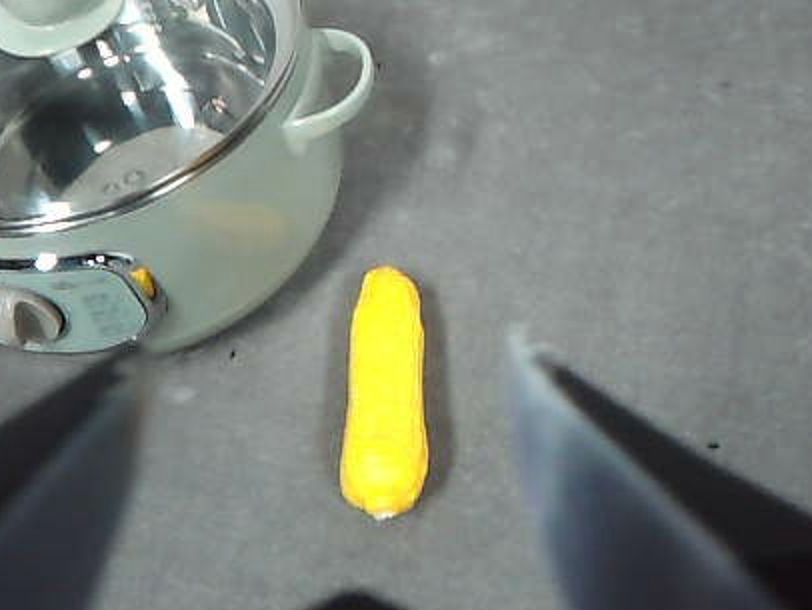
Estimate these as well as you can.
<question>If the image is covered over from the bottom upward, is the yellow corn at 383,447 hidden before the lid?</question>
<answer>yes</answer>
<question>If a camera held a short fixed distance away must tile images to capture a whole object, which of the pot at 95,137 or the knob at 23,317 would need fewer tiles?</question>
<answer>the knob</answer>
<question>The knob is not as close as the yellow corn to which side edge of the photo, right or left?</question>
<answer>right</answer>
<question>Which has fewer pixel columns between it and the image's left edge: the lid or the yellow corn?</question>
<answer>the lid</answer>
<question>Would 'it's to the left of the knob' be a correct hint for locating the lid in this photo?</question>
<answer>no</answer>
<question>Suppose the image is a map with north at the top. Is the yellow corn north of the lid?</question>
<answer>no</answer>
